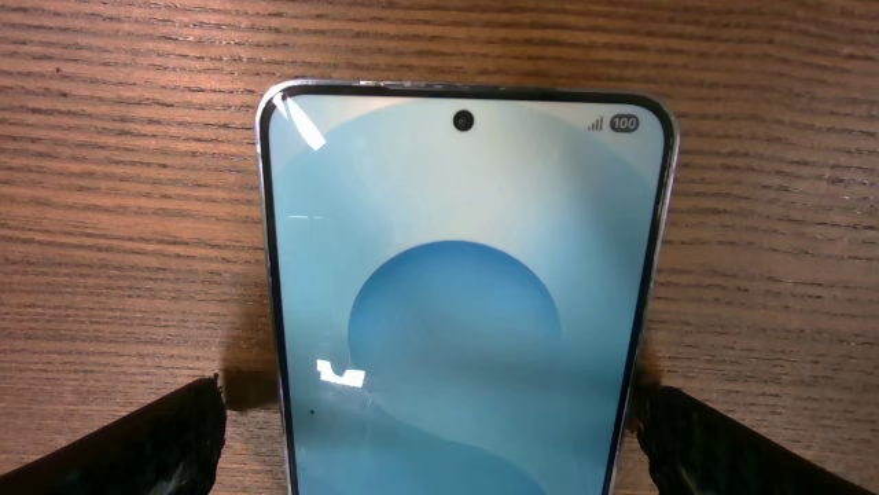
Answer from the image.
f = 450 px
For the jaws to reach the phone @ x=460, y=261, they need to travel zero centimetres to the right, three centimetres up and zero centimetres forward.
